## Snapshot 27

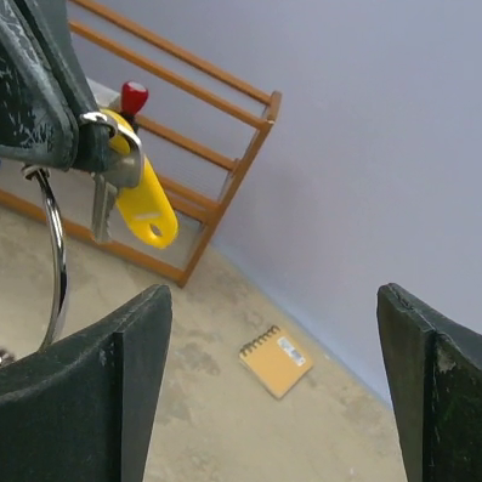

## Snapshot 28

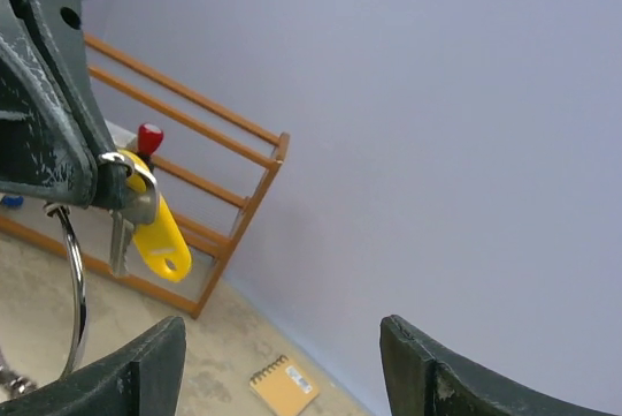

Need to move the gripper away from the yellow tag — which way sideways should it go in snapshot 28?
right

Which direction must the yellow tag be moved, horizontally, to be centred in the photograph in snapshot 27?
right

